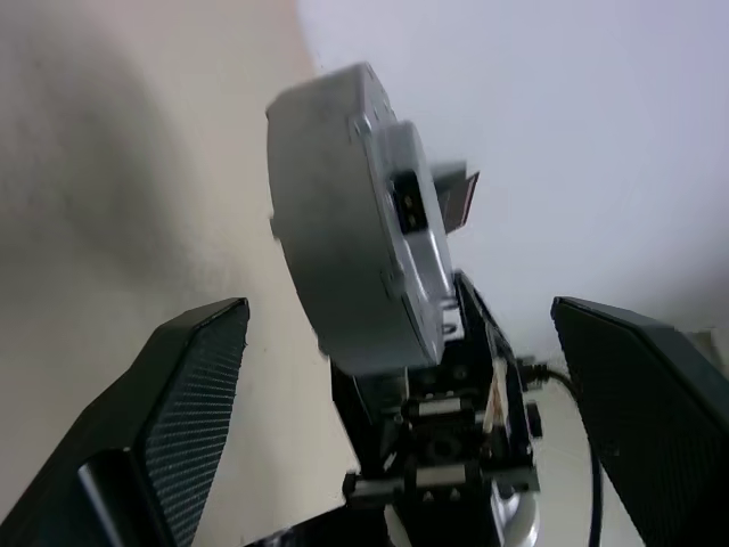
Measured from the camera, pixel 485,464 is 150 mm away.
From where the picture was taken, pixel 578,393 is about 93 mm away.
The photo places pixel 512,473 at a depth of 150 mm.
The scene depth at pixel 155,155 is 218 mm.
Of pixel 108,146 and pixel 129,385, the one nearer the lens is pixel 129,385.
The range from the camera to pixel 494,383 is 162 mm.
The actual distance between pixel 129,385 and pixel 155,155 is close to 183 mm.
